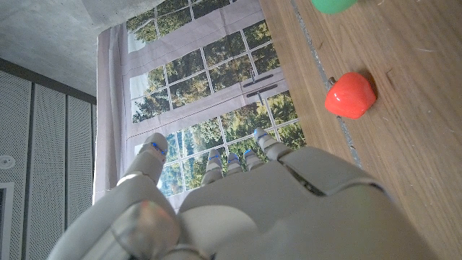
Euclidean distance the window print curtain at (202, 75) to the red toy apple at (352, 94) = 60.2 centimeters
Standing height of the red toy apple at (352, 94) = 5.3 centimeters
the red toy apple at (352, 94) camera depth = 22.1 centimeters
